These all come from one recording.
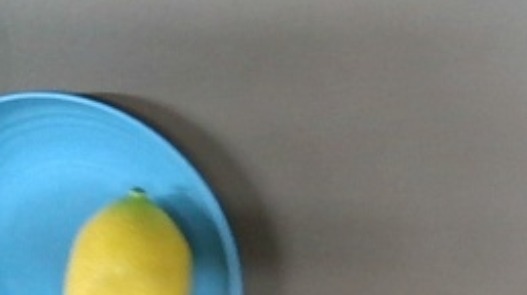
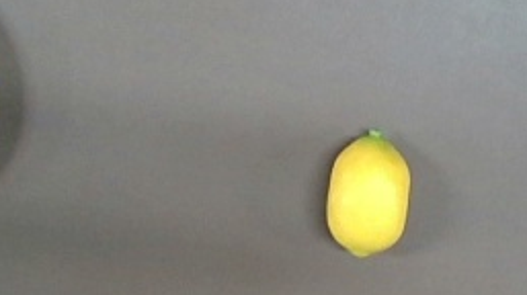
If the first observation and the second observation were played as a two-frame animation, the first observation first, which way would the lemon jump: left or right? right
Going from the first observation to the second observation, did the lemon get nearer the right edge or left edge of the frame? right edge
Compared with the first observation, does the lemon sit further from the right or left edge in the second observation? left
